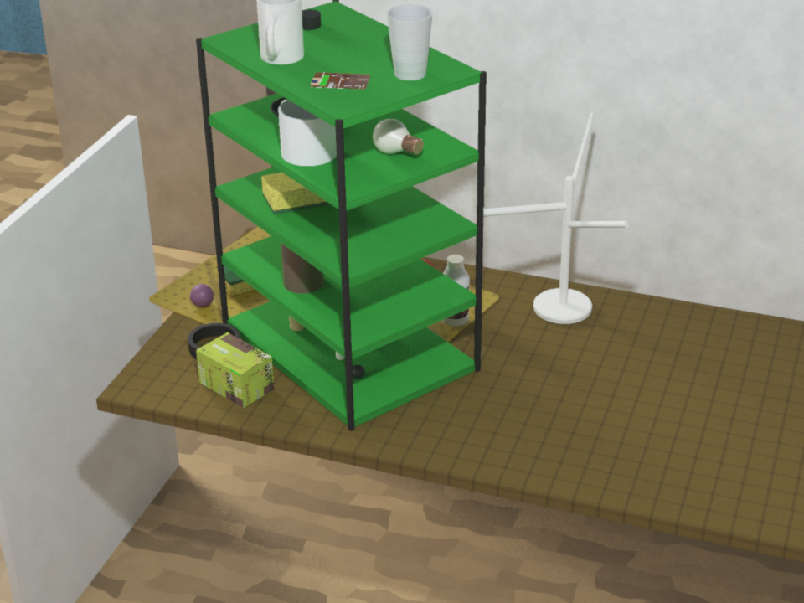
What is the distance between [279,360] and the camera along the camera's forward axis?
254.5 cm

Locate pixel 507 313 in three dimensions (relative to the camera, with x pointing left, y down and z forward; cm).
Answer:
(-19.7, 2.3, 269.6)

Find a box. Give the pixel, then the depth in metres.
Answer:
(235, 369), 2.432 metres

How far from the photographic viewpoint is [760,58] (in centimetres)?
267.5

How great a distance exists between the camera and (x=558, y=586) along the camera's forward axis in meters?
3.073

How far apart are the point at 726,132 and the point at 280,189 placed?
0.906 m

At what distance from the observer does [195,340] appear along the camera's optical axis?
2.620 meters

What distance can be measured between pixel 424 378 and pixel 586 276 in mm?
677

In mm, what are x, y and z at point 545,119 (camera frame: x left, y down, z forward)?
(-286, -363, 2888)

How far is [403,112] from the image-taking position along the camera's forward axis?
243.9 cm

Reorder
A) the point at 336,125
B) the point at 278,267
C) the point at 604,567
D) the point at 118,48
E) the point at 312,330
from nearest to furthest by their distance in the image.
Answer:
1. the point at 336,125
2. the point at 312,330
3. the point at 278,267
4. the point at 604,567
5. the point at 118,48

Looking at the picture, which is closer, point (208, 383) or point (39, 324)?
point (208, 383)

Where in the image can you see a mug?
(280, 31)

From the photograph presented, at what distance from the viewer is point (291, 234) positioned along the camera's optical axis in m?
2.372

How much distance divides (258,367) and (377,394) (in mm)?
206

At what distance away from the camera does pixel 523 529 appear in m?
3.226

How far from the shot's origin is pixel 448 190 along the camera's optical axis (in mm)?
3050

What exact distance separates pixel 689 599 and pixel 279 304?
3.844 ft
